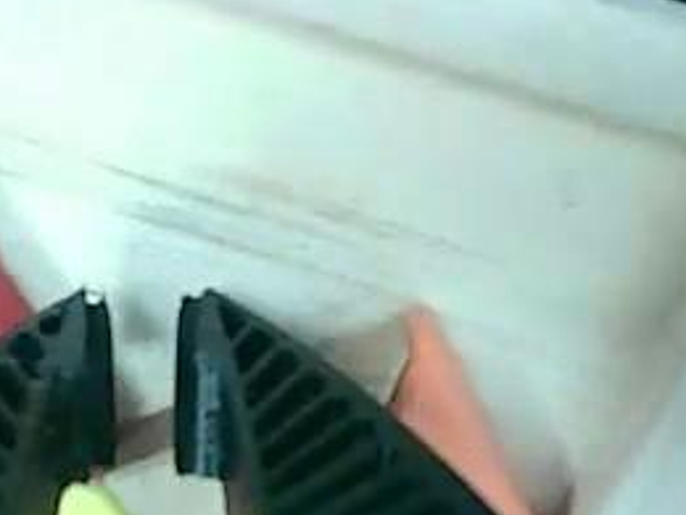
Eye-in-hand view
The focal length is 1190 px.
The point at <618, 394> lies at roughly 5.4 in from the camera.
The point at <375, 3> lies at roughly 4.3 in from the camera.
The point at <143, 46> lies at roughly 4.5 in from the camera.
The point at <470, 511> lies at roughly 4.0 in from the camera.
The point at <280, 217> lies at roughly 4.9 in from the camera.
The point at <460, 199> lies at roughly 5.0 in from the camera.
